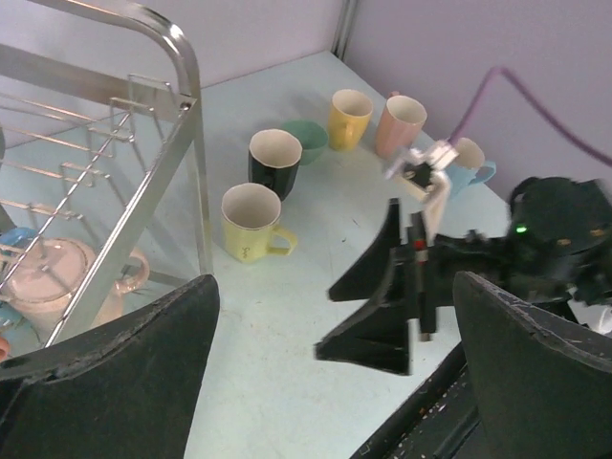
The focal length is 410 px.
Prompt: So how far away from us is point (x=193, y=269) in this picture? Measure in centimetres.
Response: That's 63.8 centimetres.

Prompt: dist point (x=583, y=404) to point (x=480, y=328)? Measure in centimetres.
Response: Straight line: 5.0 centimetres.

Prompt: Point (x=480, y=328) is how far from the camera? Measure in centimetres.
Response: Roughly 11.7 centimetres from the viewpoint.

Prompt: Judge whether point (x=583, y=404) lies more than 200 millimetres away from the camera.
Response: no

